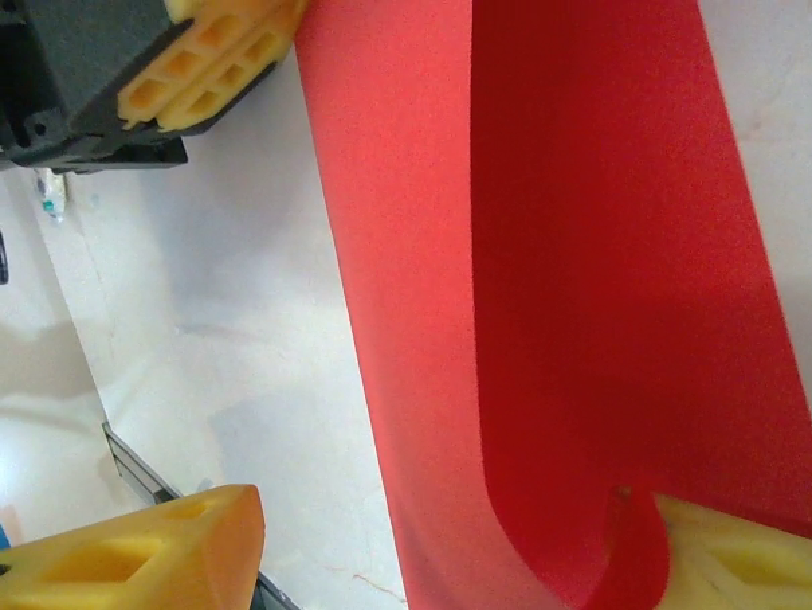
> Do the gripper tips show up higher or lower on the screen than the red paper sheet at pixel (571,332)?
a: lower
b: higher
a: lower
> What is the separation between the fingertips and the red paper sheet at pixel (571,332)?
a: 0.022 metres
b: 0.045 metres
b: 0.045 metres
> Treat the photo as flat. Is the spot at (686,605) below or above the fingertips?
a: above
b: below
b: below
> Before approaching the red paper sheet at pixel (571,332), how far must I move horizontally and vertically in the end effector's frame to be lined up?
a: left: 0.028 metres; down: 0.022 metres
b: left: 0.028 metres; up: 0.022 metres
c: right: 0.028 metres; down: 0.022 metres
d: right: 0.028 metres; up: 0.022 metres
d: right: 0.028 metres; up: 0.022 metres
